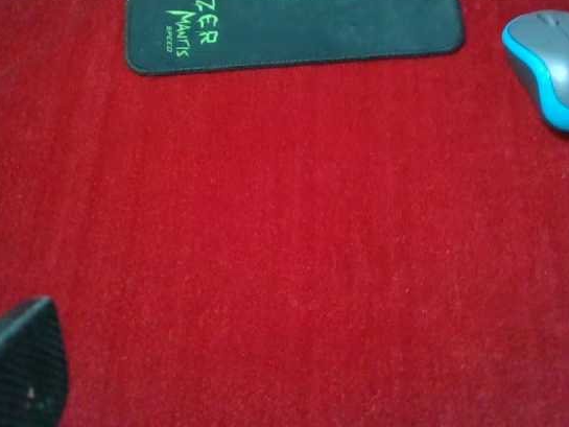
the mouse horizontal offset from tool tip - 163 mm to the right
